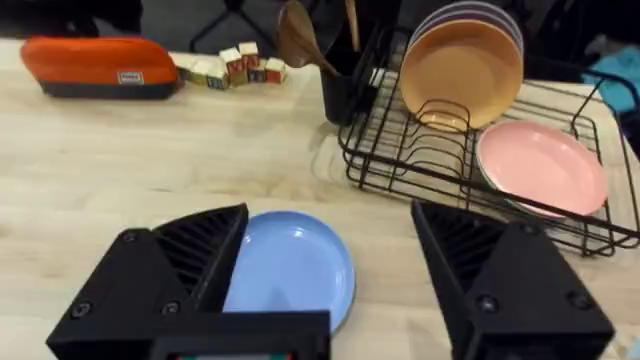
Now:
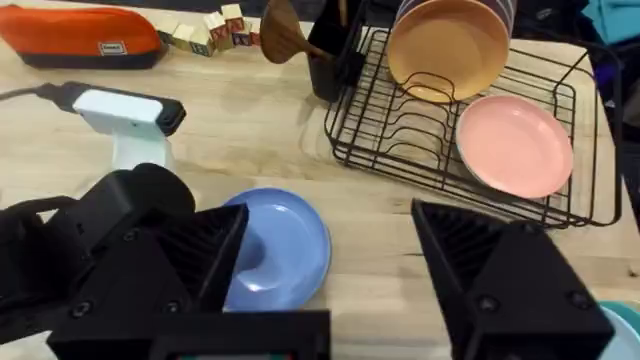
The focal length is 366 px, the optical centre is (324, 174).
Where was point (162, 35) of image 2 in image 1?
[180, 71]
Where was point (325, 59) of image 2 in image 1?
[338, 77]
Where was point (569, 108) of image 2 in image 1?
[591, 137]
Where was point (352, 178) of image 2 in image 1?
[368, 201]
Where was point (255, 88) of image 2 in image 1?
[267, 117]
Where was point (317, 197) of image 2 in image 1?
[330, 220]
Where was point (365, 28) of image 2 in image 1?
[376, 68]
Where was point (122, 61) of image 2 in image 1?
[138, 91]
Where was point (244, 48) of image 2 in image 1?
[258, 84]
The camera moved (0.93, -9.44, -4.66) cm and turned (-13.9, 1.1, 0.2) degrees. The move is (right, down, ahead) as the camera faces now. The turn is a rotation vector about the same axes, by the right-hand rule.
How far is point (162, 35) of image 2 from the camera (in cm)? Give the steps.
In image 1: (180, 71)
Lens distortion: small
With the camera's turn undone = (180, 71) rotated by (13.9, -1.1, -0.2) degrees = (155, -35)
Disparity in y = -35 − 35 = -70 px
Pixels from centre = -35 − 174 = -209 px
Depth = (focal length × move down − pixels from centre × move ahead) / disparity = (366 × (-9.44) − (-209) × (-4.66)) / (-70) = (-3455.04 − 973.94) / (-70) = -4428.98 / (-70) = 63.3 cm
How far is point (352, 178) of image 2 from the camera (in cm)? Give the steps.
In image 1: (368, 201)
Lens distortion: small
With the camera's turn undone = (368, 201) rotated by (13.9, -1.1, -0.2) degrees = (361, 111)
Disparity in y = 111 − 178 = -67 px
Pixels from centre = 111 − 174 = -63 px
Depth = (focal length × move down − pixels from centre × move ahead) / disparity = (366 × (-9.44) − (-63) × (-4.66)) / (-67) = (-3455.04 − 293.58) / (-67) = -3748.62 / (-67) = 55.9 cm
